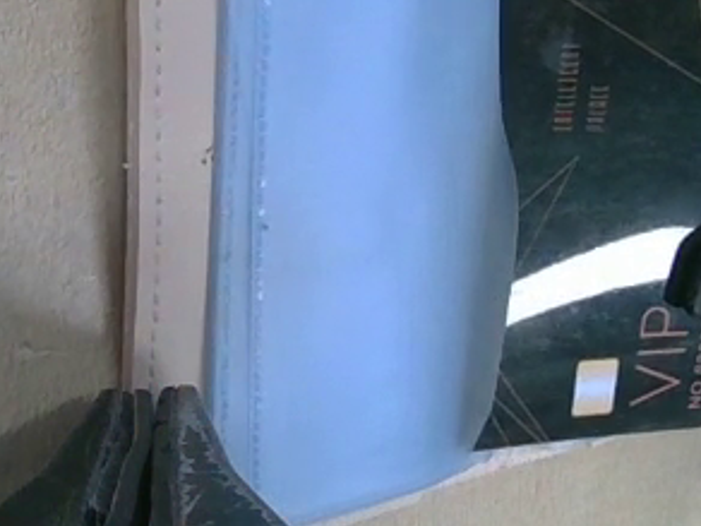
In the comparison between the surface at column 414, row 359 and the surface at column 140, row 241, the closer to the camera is the surface at column 140, row 241.
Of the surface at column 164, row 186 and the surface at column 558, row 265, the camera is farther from the surface at column 558, row 265.
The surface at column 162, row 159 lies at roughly 141 millimeters from the camera.
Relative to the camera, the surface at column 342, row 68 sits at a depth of 153 millimeters.
